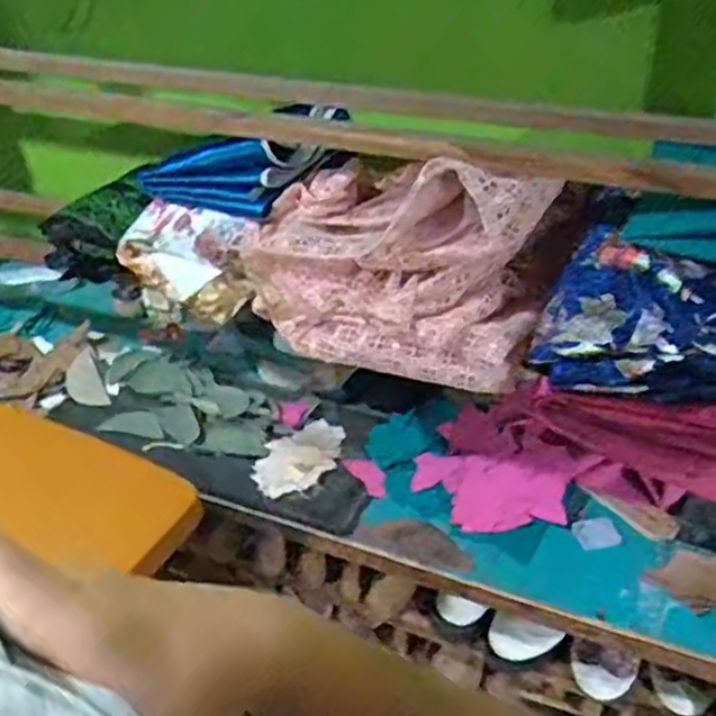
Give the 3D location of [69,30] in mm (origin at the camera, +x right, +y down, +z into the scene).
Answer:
(-493, -558, 1333)

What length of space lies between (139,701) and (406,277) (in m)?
0.661

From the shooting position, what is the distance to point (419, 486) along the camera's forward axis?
3.474ft

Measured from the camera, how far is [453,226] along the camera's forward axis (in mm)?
792

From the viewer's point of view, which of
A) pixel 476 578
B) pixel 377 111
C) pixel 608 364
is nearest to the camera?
pixel 608 364

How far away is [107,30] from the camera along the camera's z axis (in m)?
1.312

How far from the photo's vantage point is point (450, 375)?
33.02 inches

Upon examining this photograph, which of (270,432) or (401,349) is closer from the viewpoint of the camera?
(401,349)

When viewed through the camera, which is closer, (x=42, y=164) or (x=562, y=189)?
(x=562, y=189)

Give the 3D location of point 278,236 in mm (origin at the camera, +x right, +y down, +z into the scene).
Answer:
(-87, -132, 851)

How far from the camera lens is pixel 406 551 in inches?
38.83

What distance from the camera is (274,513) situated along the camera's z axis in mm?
1045

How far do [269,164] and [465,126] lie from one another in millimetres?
235

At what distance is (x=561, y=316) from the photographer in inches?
30.72

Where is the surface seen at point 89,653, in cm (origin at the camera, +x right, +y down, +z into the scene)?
(-8.4, 9.3, 24.4)

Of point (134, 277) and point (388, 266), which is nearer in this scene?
point (388, 266)

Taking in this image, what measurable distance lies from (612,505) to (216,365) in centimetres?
66.0

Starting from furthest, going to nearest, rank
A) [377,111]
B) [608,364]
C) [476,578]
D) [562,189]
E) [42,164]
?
[42,164], [377,111], [476,578], [562,189], [608,364]

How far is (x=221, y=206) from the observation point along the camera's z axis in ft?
3.069

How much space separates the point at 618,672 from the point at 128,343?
92.1 cm

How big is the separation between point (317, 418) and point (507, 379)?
0.421m

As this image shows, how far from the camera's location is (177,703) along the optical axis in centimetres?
24.9

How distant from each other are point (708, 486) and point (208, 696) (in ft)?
2.157
